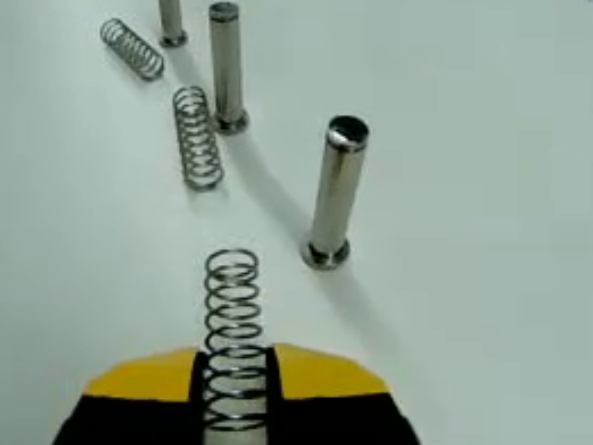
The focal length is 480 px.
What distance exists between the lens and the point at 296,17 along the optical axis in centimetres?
27.3

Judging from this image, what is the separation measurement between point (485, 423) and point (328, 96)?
0.529 feet

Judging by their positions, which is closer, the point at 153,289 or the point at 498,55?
the point at 153,289

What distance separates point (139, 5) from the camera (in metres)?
0.277

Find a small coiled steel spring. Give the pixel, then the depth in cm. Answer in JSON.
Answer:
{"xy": [230, 294], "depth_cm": 15.9}

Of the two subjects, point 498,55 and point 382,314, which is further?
point 498,55

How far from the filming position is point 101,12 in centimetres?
27.0

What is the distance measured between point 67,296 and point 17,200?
0.053m

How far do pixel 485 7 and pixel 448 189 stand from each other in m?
0.187

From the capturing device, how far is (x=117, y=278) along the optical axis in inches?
6.23

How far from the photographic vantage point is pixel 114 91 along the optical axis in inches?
8.67

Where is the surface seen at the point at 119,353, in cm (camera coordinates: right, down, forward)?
(-5.4, 4.4, 14.2)

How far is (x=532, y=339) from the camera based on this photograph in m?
0.153

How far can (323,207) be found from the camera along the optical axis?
14.6 cm

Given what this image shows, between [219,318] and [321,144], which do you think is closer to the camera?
[219,318]

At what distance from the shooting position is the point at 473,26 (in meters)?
0.281

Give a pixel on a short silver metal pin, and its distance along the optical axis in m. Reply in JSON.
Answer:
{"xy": [337, 191], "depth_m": 0.138}

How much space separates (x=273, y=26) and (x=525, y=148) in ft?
0.520

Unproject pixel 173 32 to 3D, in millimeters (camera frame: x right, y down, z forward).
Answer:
(-67, -103, 242)
